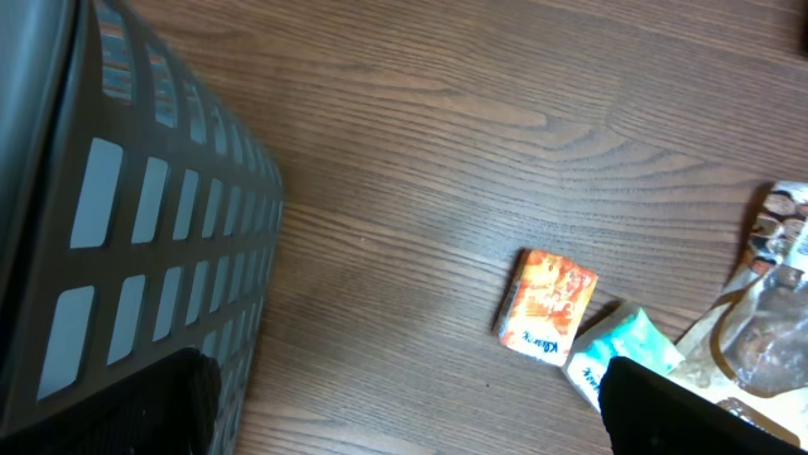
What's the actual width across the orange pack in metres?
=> about 0.055m
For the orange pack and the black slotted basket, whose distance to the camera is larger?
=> the orange pack
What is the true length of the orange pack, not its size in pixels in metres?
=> about 0.078m
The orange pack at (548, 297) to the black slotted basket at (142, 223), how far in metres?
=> about 0.266m
